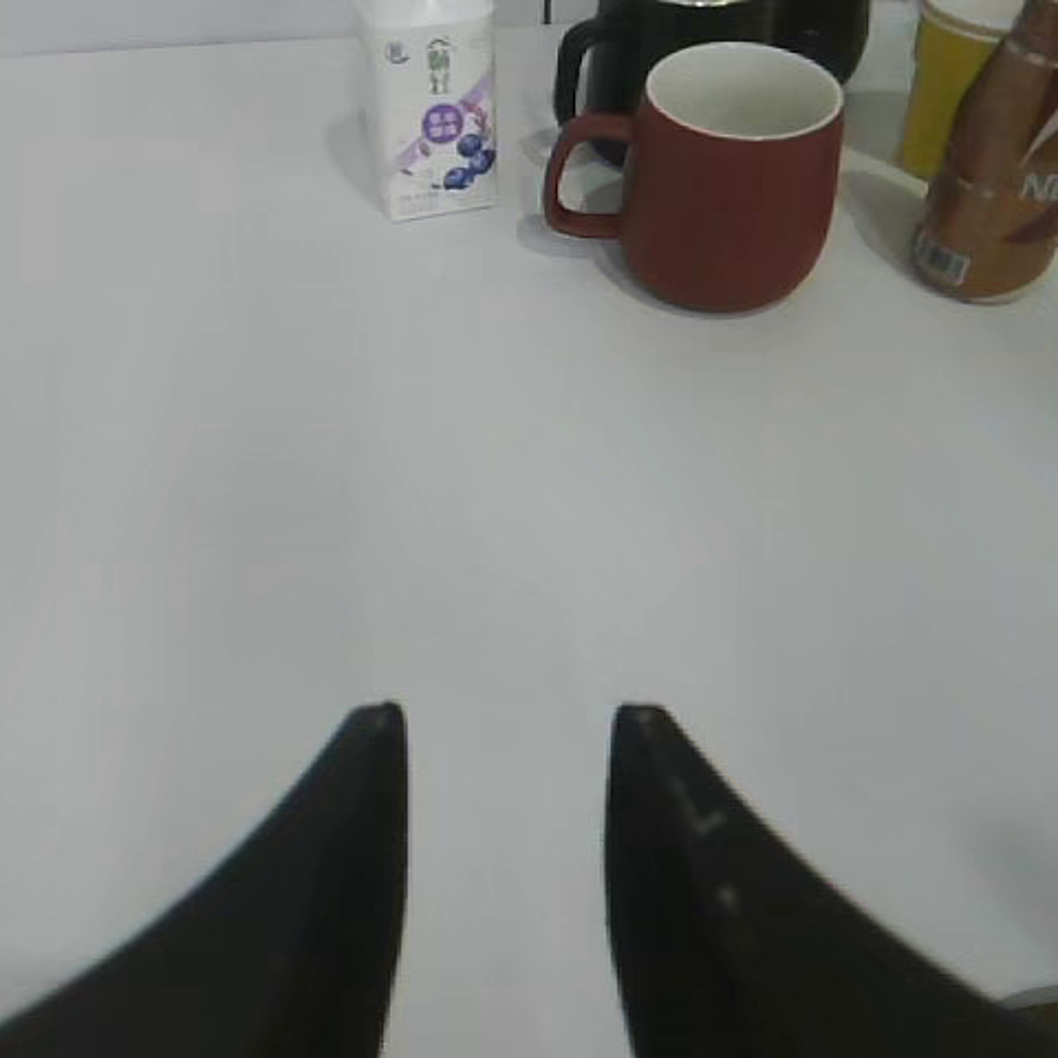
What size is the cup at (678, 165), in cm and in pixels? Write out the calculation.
Actual span ≈ 11.3 cm
Endpoints: (560, 139), (833, 200)
Apparent span = √((833 - 560)² + (200 - 139)²) = 280 px
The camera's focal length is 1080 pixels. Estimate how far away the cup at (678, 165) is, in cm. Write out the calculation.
Depth = focal length × actual span / apparent span = 1080 × 11.3 / 280 = 43.6 cm
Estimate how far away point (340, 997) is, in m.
0.077
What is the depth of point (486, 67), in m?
0.472
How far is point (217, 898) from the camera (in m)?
0.079
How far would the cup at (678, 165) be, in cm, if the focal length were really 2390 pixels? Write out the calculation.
Depth = focal length × actual span / apparent span = 2390 × 11.3 / 280 = 96.5 cm
